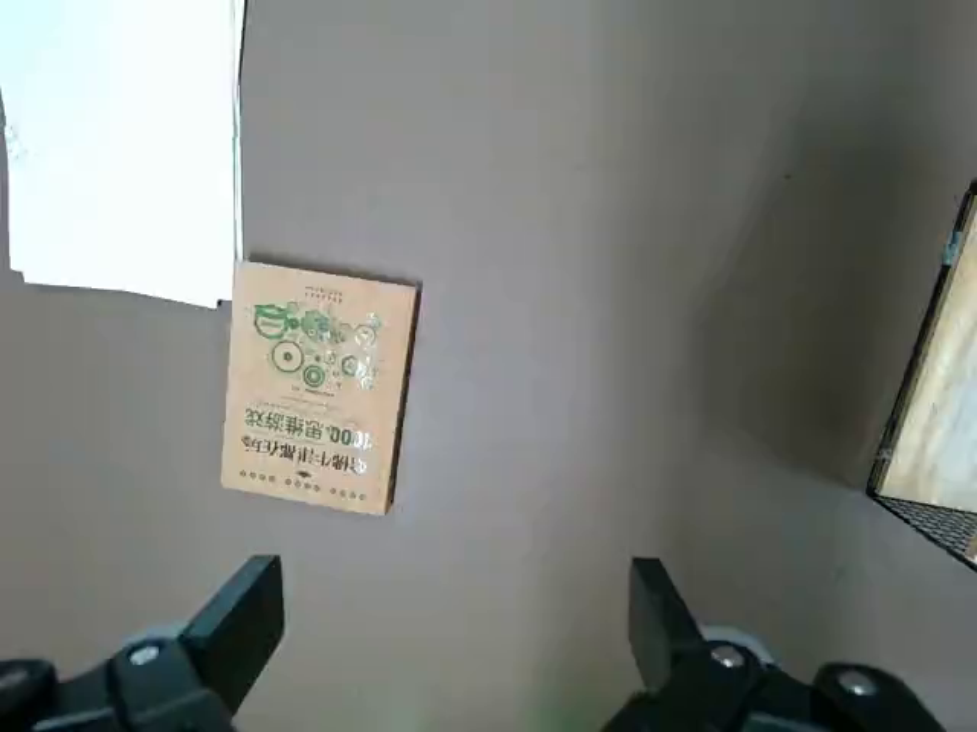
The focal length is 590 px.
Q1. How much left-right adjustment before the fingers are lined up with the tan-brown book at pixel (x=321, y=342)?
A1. Approximately 16.0 centimetres to the left.

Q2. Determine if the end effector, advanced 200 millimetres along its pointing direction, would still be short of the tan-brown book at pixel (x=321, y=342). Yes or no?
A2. Yes.

